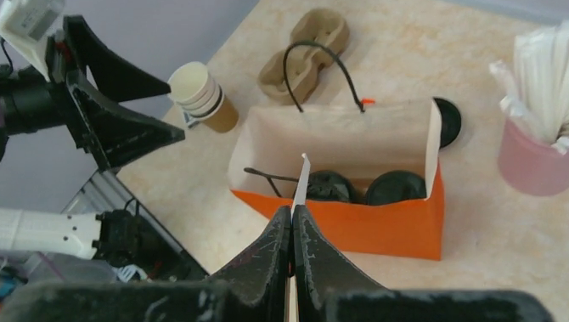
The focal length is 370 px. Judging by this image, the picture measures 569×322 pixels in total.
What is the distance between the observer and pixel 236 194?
16.18 inches

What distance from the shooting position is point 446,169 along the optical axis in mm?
587

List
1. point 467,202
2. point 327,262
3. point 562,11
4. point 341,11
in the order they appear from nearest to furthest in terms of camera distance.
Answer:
point 327,262
point 467,202
point 562,11
point 341,11

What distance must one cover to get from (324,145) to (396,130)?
9.9 cm

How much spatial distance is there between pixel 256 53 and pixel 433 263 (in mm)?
608

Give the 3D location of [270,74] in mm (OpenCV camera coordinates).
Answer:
(-28, -175, 745)

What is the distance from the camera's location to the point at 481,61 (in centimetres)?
63.8

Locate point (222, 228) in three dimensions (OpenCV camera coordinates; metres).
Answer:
(-0.120, 0.129, 0.715)

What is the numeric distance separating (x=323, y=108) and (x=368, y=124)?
0.181 feet

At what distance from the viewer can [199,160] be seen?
0.810m

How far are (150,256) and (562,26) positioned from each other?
2.367ft

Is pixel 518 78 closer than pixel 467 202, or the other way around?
pixel 518 78

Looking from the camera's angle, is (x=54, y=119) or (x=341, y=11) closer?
(x=54, y=119)

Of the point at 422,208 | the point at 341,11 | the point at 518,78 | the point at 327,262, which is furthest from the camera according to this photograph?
the point at 341,11

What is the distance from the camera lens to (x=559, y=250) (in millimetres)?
480

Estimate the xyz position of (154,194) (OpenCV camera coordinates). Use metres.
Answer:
(-0.287, 0.073, 0.824)

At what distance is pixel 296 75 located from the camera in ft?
2.486

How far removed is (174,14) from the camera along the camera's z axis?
2.885ft

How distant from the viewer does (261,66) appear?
0.853 m

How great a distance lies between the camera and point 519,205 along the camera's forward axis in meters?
0.521

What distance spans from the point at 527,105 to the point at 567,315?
0.276m

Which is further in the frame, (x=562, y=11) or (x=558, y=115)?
(x=562, y=11)

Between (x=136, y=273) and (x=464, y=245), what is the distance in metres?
0.615
